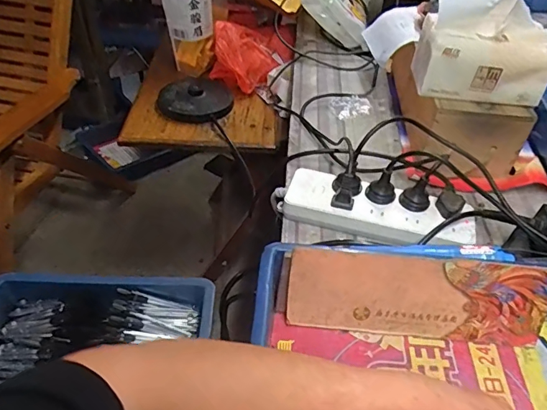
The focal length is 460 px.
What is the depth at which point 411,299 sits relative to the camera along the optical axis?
1.424ft

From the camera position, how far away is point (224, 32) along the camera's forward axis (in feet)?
2.961

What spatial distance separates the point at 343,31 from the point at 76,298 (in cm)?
65.8

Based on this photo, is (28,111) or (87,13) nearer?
(28,111)

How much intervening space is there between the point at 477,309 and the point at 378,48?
1.635 ft

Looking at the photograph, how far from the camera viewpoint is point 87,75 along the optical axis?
1.549 meters

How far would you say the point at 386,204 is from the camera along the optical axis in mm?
555

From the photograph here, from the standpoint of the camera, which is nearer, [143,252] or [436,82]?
[436,82]

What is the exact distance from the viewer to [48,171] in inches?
43.12

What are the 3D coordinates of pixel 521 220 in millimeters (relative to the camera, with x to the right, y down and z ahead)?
(285, 19, 526)

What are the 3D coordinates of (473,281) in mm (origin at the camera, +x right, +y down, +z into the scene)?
(186, 72, 422)

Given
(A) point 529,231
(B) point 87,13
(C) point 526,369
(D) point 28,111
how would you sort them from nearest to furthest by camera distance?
(C) point 526,369 < (A) point 529,231 < (D) point 28,111 < (B) point 87,13

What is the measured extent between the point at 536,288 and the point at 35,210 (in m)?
1.282

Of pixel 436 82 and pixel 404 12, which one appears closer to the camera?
pixel 436 82

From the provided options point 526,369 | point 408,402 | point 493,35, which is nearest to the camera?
point 408,402

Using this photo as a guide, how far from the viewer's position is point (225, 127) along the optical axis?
87.1cm

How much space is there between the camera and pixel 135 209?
1.377 metres

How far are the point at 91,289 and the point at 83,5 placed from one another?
2.982 feet

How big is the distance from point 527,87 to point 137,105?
0.656 meters

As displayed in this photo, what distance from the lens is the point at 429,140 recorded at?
0.621 m

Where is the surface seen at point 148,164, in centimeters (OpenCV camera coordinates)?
(-40.6, -13.0, 154.1)

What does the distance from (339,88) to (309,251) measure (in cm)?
44.9

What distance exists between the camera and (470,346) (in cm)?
43.9
